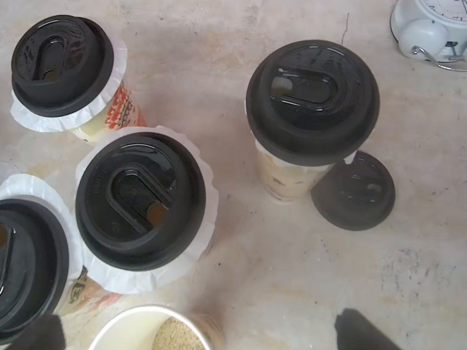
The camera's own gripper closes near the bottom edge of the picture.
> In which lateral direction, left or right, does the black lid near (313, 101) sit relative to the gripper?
I'd say right.
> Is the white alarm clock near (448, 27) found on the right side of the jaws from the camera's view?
Yes.
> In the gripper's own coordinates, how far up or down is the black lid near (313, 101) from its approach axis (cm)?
You'd move 3.4 cm up.
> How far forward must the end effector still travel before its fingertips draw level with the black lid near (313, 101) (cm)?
Still 14.0 cm.
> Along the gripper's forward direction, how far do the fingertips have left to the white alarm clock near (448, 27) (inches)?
Close to 13.0 in.
